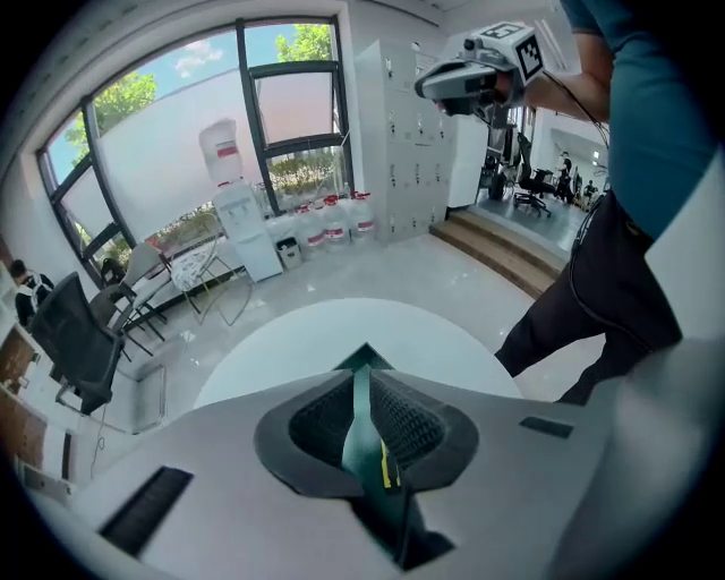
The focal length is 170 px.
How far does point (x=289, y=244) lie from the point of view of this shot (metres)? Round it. 1.74 m
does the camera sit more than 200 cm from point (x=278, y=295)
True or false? false
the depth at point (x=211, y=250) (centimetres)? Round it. 118 cm
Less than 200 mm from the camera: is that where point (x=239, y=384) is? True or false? false
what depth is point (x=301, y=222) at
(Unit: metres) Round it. 1.66 m
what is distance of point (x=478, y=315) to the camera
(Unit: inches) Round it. 47 in
